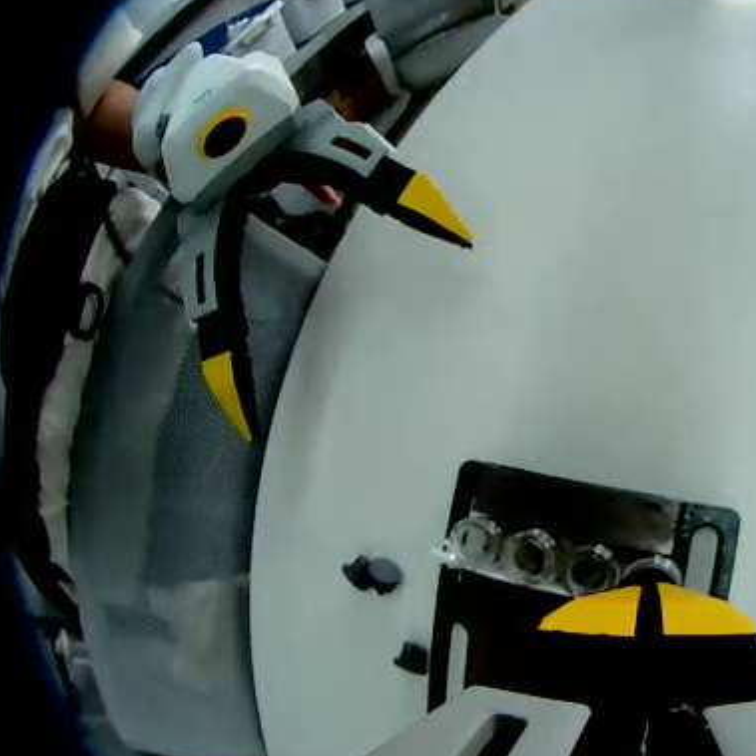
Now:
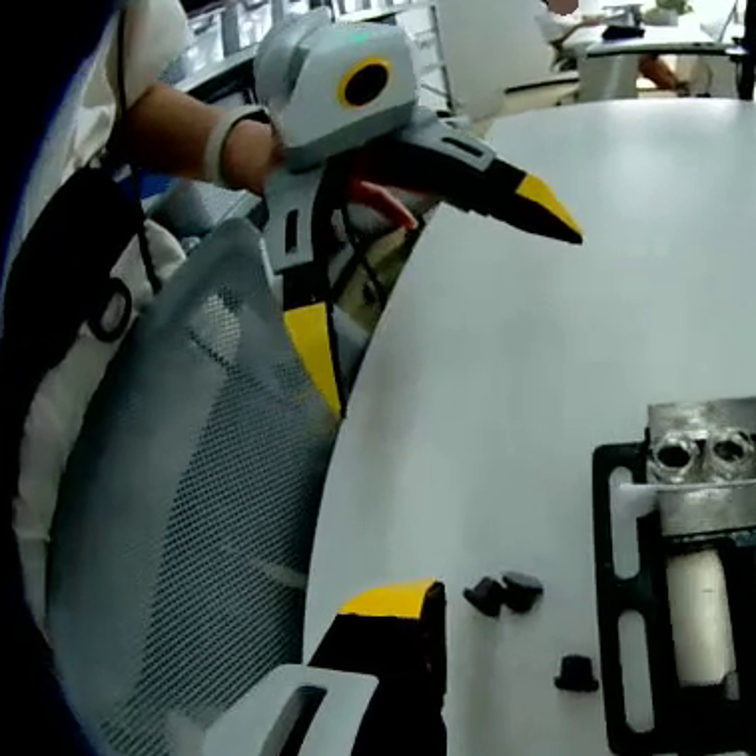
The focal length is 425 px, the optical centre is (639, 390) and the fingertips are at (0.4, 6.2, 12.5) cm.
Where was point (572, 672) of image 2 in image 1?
[409, 656]
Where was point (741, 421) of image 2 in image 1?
[562, 522]
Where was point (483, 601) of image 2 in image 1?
[358, 576]
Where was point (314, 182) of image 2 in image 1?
[213, 222]
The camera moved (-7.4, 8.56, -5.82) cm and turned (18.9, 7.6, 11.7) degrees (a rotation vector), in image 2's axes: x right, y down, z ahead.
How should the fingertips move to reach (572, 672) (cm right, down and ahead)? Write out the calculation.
Same point in image 1: (409, 656)
Lens distortion: too large to triangulate
Depth ≈ 14.9 cm
Right of the camera ≈ -2.8 cm
Down from the camera ≈ 11.9 cm
Offset = (right, down, depth) − fingertips = (-2.8, 11.9, 14.9) − (0.4, 6.2, 12.5) = (-3.2, 5.7, 2.4) cm
Is that point where the fingertips would close? no
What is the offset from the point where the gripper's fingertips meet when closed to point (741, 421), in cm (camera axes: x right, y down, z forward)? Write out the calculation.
Same point in image 1: (562, 522)
Lens distortion: small
Without the rotation = (562, 522) rotated by (-18.9, -7.6, -11.7) degrees = (533, 732)
Shift in y = 732 − 421 = 311 px
Pixels from centre = 732 − 390 = 342 px
Depth = (focal length × move down − pixels from centre × move ahead) ÷ shift = (425 × 8.56 − 342 × (-5.82)) ÷ 311 = (3638 − (-1990.44)) ÷ 311 = 5628.44 ÷ 311 = 18.1 cm
Right of the camera = (x − centre x) × depth ÷ focal length = (741 − 639) × 18.1 ÷ 425 = 4.3 cm
Down from the camera = (y − centre y) × depth ÷ focal length = (421 − 390) × 18.1 ÷ 425 = 1.3 cm
Offset = (right, down, depth) − fingertips = (4.3, 1.3, 18.1) − (0.4, 6.2, 12.5) = (3.9, -4.9, 5.6) cm
Is that point where the fingertips would close? no
